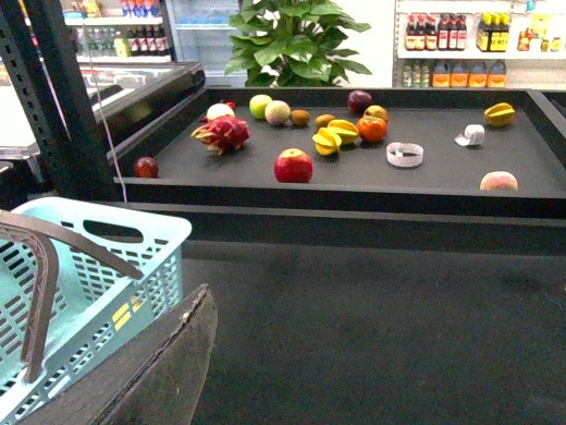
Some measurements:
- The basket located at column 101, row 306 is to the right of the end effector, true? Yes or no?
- no
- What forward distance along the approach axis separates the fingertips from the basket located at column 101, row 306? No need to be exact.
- 25 cm or so.
